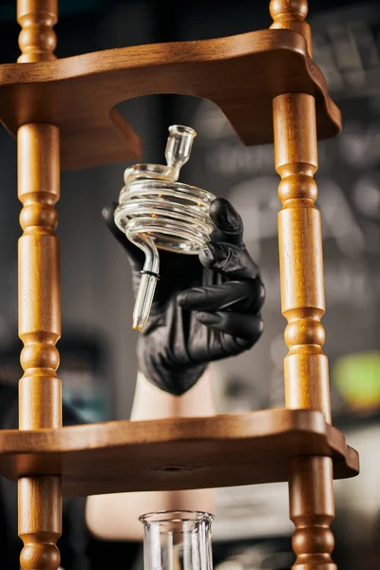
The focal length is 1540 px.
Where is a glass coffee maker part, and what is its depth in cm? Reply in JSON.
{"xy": [162, 214], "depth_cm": 128.1}
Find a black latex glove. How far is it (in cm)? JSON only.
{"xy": [197, 303], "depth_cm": 131.3}
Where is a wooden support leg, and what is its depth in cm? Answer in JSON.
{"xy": [304, 321], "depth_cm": 124.0}
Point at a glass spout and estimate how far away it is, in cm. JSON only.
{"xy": [145, 279], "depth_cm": 129.3}
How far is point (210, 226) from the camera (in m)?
1.31
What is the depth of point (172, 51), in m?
1.25
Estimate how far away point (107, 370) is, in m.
1.78
